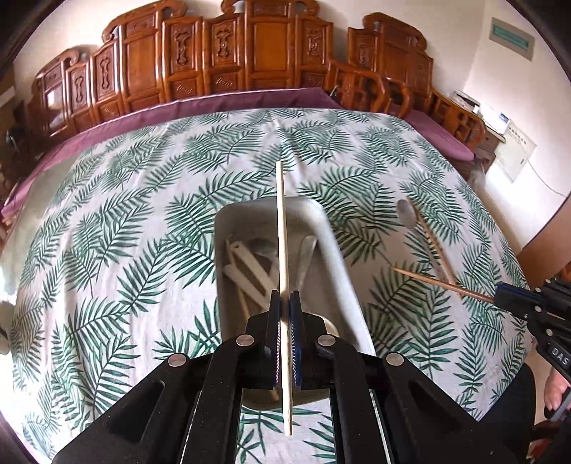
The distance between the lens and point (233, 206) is twenty-four centimetres.
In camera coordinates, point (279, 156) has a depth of thirty-nine centimetres.
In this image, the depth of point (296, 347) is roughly eight centimetres.
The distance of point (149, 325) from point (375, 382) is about twenty-four centimetres.
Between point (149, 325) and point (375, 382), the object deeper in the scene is point (149, 325).
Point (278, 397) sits sixteen centimetres from the camera.
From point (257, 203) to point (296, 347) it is twenty centimetres.
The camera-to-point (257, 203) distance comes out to twenty-five centimetres.
